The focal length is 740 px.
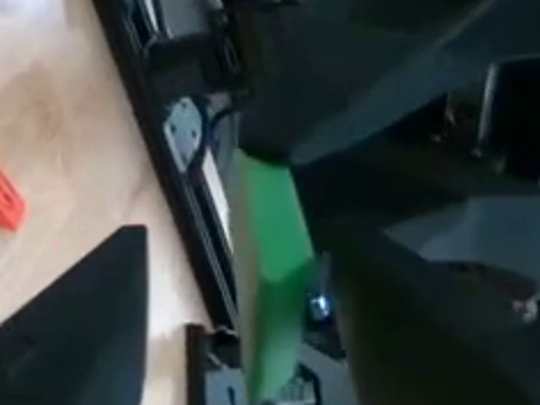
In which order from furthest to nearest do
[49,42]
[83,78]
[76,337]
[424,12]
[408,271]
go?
[83,78], [49,42], [424,12], [408,271], [76,337]

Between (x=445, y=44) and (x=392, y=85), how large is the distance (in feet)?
0.045

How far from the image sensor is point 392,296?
8.7cm

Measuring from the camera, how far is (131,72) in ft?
1.963

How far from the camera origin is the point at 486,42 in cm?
13.8

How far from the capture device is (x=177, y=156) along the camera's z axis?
25.16 inches

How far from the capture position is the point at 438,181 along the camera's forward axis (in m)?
0.163

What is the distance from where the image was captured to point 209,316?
2.316 feet

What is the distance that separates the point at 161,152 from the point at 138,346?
0.549m

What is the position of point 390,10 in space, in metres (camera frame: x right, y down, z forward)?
(0.022, -0.037, 0.142)

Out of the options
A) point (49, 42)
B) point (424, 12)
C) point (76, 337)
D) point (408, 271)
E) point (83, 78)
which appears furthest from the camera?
point (83, 78)

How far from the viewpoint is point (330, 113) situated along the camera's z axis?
11.9cm

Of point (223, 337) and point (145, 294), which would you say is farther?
point (223, 337)

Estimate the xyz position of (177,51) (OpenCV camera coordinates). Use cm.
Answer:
(-7.8, -12.6, 60.5)

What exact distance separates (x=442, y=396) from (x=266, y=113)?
57mm

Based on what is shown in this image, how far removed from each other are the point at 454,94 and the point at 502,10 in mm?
44

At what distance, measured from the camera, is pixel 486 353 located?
71 millimetres

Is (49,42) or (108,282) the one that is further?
(49,42)

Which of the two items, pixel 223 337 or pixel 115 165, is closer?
pixel 115 165

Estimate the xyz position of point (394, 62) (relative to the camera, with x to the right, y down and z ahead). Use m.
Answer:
(0.020, -0.024, 0.126)

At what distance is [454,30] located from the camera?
0.132 metres

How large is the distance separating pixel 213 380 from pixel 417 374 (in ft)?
1.886
